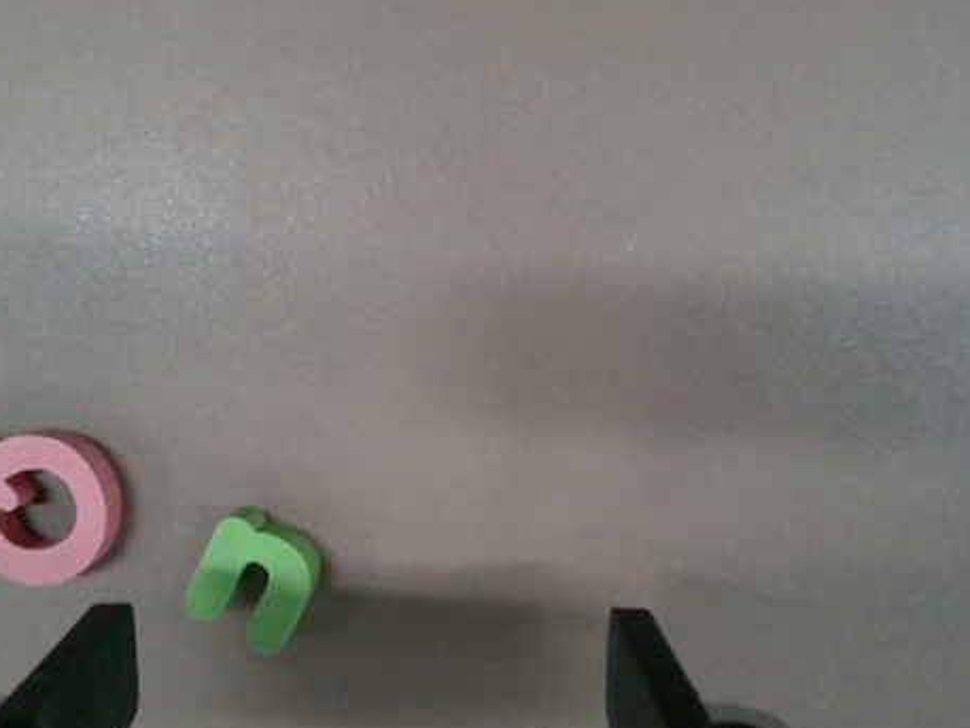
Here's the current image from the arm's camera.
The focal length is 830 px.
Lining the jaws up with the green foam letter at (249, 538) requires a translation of 1.0 inches left and 0.9 inches up.
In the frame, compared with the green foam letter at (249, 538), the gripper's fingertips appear lower.
